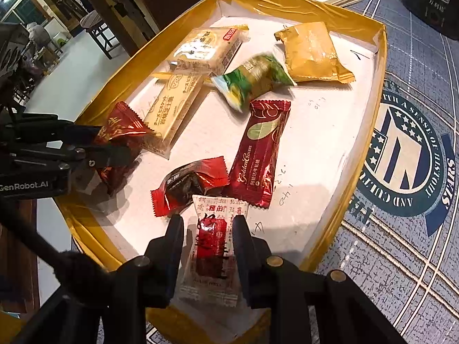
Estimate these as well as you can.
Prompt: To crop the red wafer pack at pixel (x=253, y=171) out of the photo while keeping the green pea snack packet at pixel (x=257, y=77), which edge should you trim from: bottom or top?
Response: bottom

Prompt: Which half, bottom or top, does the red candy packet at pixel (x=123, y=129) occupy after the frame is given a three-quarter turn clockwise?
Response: bottom

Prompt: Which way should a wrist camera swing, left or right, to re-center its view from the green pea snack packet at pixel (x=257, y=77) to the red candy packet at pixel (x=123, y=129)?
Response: left

